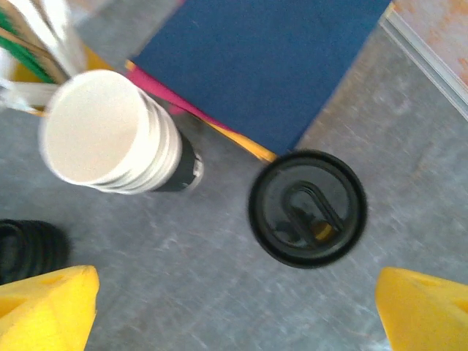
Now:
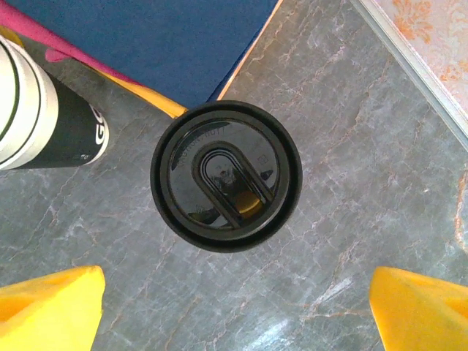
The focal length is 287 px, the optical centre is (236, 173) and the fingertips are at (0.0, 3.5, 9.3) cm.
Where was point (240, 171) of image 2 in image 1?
[317, 204]
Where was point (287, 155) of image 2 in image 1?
[357, 195]
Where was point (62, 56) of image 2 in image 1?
[180, 110]
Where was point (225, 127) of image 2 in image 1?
[308, 170]
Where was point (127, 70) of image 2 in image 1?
[229, 122]
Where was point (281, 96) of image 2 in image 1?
[349, 143]
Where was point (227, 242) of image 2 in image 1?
[304, 259]
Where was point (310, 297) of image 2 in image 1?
[371, 327]
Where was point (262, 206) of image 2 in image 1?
[334, 233]
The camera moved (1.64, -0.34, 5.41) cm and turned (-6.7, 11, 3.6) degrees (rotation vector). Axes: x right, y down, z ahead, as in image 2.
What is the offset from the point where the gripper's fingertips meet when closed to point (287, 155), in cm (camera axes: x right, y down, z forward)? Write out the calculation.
In image 1: (357, 195)
Lens distortion: small
Corrected for the turn = (357, 195) rotated by (6.7, -11, -3.6) degrees = (296, 155)
Parallax in x = 296 - 287 = 9 px, too small to triangulate
Depth by eye ~ 15.8 cm
Right of the camera = (x - centre x) * depth / focal length = (287 - 236) * 15.8 / 287 = 2.8 cm
Down from the camera = (y - centre y) * depth / focal length = (155 - 173) * 15.8 / 287 = -1.0 cm
Offset = (right, down, depth) - fingertips = (2.8, -1.0, 15.8) - (0.0, 3.5, 9.3) = (2.8, -4.5, 6.5) cm
Between the fingers? no
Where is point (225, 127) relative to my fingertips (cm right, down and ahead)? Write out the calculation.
In image 1: (308, 170)
Lens distortion: small
Corrected for the turn = (308, 170) rotated by (6.7, -11, -3.6) degrees = (250, 134)
Parallax in x = 250 - 225 = 25 px
Pixels from centre = 250 - 236 = 14 px
Depth = (focal length * move right - pixels from centre * move ahead) / parallax = (287 * 1.64 - 14 * 5.41) / 25 = (470.68 - 75.74) / 25 = 394.94 / 25 = 15.8 cm
Right of the camera = (x - centre x) * depth / focal length = (225 - 236) * 15.8 / 287 = -0.6 cm
Down from the camera = (y - centre y) * depth / focal length = (127 - 173) * 15.8 / 287 = -2.5 cm
Offset = (right, down, depth) - fingertips = (-0.6, -2.5, 15.8) - (0.0, 3.5, 9.3) = (-0.6, -6.0, 6.5) cm
Between the fingers? no
